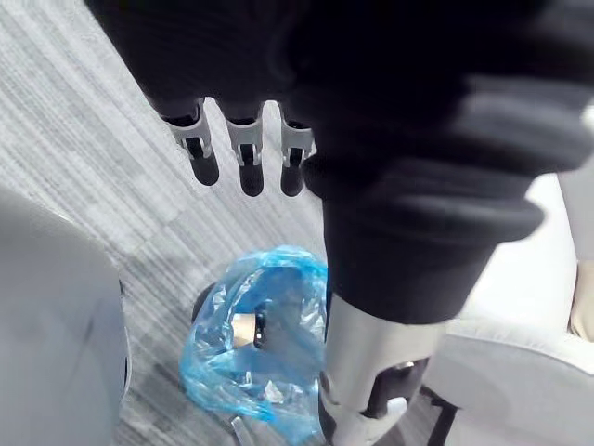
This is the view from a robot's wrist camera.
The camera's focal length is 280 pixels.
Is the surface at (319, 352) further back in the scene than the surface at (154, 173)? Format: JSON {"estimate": false}
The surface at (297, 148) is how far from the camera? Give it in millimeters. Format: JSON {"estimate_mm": 131}
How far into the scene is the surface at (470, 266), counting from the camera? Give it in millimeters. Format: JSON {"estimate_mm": 61}
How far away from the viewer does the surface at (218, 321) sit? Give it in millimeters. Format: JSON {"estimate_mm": 369}
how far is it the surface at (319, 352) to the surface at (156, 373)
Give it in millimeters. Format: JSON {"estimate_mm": 323}
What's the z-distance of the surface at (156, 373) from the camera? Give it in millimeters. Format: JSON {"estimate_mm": 536}
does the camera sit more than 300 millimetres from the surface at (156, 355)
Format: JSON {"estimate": true}
